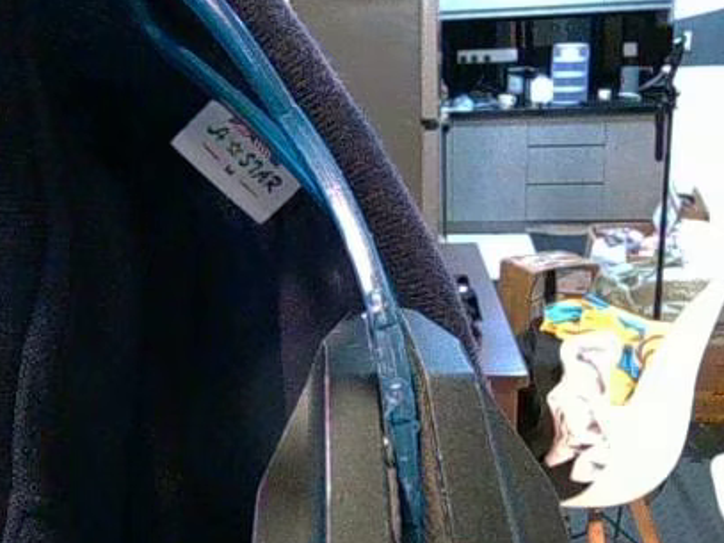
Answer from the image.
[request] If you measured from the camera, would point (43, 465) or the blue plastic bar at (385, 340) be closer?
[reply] The blue plastic bar at (385, 340) is nearer.
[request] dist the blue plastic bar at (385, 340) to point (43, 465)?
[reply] Looks like 7.9 centimeters.
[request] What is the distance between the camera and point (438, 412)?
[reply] Maybe 7.6 centimeters.
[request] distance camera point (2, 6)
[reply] Somewhere near 10.3 centimeters.
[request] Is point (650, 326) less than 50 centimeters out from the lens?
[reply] nope
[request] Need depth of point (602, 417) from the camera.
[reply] 102.8 centimeters from the camera.
